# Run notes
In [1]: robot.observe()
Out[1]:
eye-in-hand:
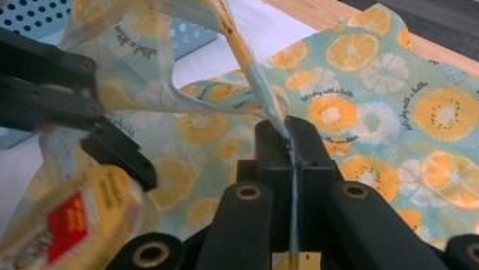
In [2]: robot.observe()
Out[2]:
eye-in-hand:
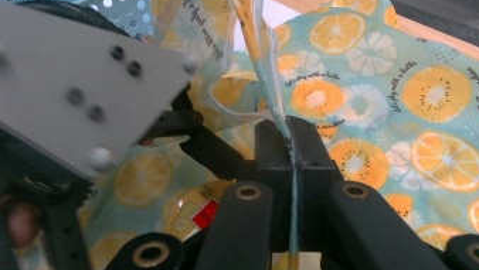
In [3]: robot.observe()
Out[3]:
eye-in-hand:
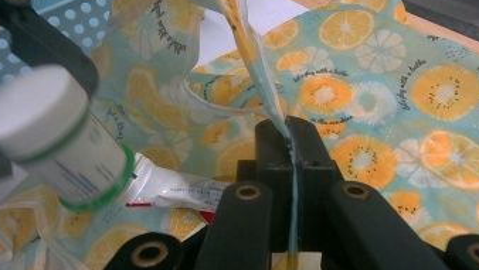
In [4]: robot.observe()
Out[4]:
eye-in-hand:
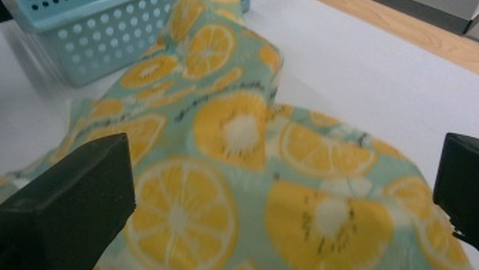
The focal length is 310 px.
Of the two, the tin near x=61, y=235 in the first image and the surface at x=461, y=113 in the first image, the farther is the surface at x=461, y=113 in the first image.
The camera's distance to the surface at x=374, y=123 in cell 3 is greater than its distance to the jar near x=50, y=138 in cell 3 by 5.0 inches.
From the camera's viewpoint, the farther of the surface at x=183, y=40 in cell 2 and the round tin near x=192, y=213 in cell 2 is the round tin near x=192, y=213 in cell 2.
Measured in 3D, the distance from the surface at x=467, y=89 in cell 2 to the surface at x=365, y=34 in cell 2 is 3.8 inches.
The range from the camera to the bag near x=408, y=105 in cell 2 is 9.7 inches.
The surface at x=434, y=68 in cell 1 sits 10.2 inches from the camera.
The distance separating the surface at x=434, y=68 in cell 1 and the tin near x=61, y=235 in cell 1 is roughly 11.6 inches.
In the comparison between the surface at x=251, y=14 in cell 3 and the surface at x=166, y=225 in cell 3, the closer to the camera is the surface at x=166, y=225 in cell 3.
